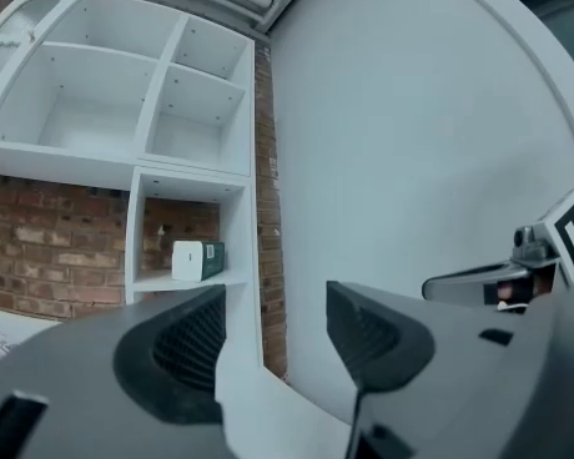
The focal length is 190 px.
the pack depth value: 39 centimeters
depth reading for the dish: Not in view
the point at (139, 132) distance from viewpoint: 31 centimeters
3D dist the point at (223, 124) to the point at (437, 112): 75 centimeters
